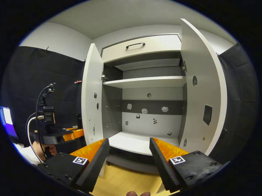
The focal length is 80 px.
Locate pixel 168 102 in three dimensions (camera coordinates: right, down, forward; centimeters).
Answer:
(26.3, 2.9, 53.2)

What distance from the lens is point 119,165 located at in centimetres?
37.0

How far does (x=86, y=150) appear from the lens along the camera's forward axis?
8.1 cm

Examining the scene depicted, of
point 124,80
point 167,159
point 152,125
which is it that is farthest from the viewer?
point 152,125

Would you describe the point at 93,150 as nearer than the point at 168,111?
Yes

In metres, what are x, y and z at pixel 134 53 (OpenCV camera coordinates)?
(0.022, -0.265, 0.360)

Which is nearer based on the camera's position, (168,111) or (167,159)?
(167,159)

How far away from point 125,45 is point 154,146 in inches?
20.70

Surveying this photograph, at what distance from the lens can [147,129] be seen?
0.592 metres

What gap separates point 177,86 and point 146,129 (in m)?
0.431

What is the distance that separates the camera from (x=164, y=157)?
0.066m

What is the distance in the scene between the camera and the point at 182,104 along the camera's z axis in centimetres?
47.8

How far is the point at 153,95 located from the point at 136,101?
143 mm

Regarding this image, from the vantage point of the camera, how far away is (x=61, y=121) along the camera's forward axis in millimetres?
700

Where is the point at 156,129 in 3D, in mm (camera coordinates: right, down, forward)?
(198, 266, 561)

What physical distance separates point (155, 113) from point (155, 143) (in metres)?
0.487

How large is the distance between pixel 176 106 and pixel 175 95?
3.46 inches

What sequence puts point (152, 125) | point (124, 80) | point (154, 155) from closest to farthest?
1. point (154, 155)
2. point (124, 80)
3. point (152, 125)

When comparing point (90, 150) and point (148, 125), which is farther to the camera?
point (148, 125)

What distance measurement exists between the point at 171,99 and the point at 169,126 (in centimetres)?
21.9

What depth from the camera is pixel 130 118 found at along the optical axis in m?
0.663

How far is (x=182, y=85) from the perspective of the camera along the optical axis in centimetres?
42.0

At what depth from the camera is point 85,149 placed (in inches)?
3.19
